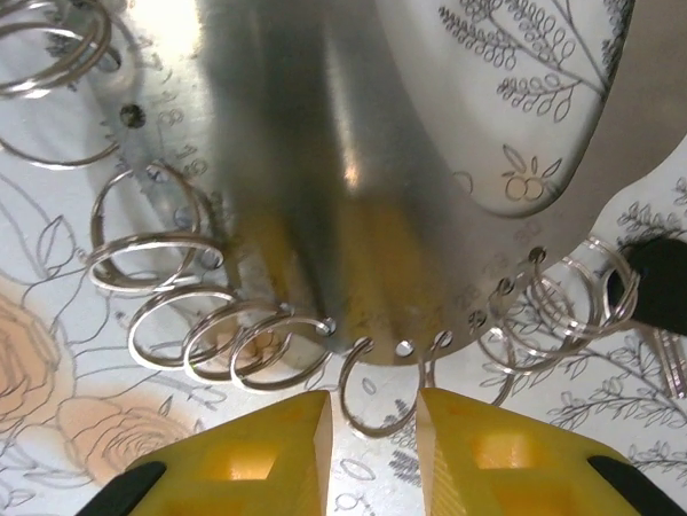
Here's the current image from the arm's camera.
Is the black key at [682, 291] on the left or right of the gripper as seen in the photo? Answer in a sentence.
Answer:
To grasp the black key at [682, 291], the jaws have to slide right.
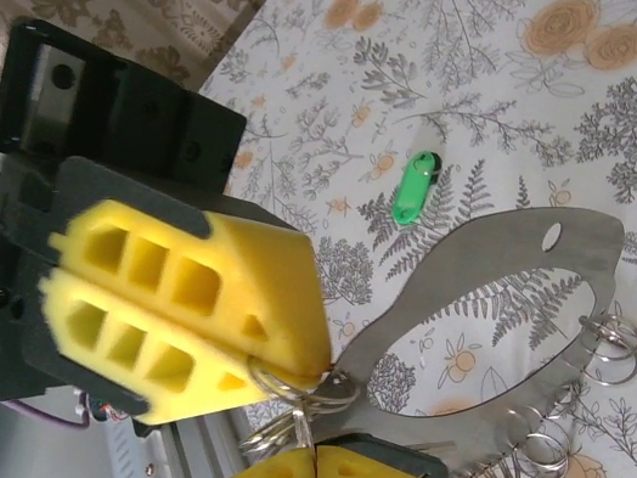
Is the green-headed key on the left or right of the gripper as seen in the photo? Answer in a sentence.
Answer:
To grasp the green-headed key, the jaws have to slide right.
